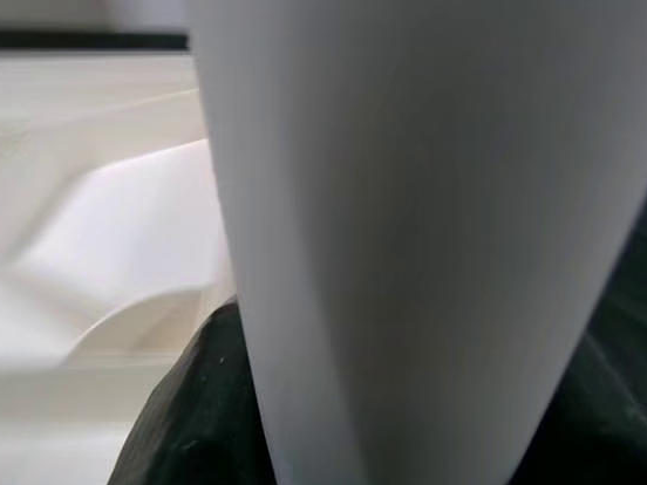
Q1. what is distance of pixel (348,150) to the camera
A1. 5.2 cm

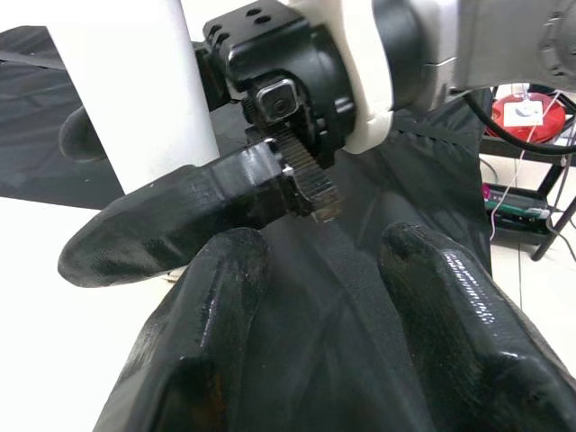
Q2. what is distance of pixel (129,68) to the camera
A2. 10.1 cm

